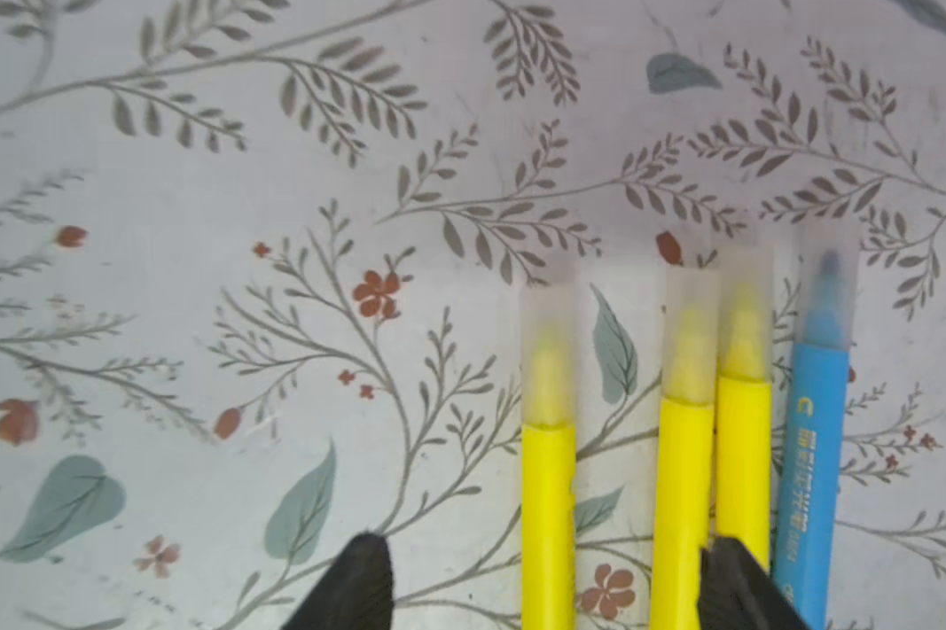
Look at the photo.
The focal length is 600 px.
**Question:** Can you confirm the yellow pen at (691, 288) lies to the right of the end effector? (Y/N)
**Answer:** Y.

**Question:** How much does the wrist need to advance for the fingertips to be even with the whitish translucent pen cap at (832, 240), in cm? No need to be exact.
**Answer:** 10cm.

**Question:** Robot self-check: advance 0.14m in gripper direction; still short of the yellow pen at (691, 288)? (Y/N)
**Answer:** N.

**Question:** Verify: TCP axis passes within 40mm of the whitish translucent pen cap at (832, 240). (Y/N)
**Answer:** N.

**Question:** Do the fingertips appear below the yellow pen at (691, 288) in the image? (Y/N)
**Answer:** Y.

